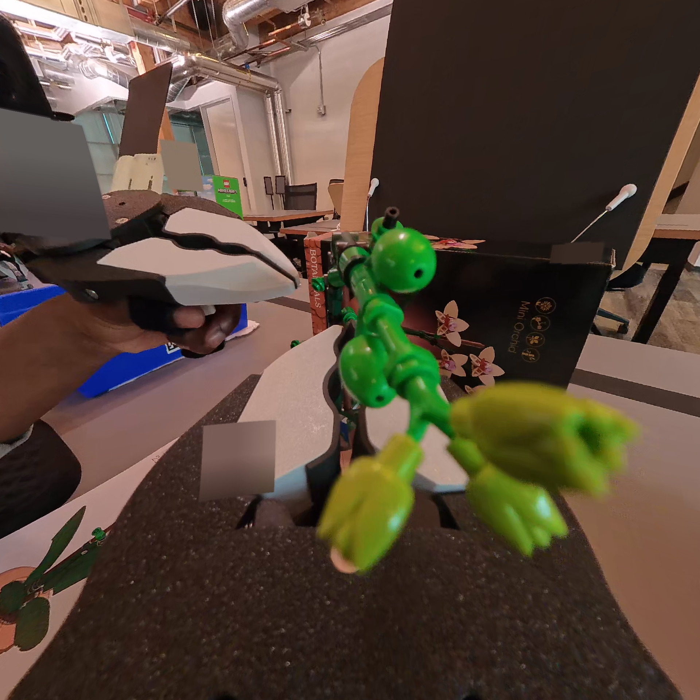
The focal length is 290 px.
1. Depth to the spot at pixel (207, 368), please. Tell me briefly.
In camera coordinates, the spot at pixel (207, 368) has a depth of 0.45 metres.
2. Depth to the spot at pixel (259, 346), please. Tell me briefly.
In camera coordinates, the spot at pixel (259, 346) has a depth of 0.51 metres.
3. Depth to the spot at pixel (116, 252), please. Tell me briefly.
In camera coordinates, the spot at pixel (116, 252) has a depth of 0.14 metres.
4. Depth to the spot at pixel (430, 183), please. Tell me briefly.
In camera coordinates, the spot at pixel (430, 183) has a depth of 0.34 metres.
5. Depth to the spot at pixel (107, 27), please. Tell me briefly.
In camera coordinates, the spot at pixel (107, 27) has a depth of 3.33 metres.
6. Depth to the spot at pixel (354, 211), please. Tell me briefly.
In camera coordinates, the spot at pixel (354, 211) has a depth of 0.42 metres.
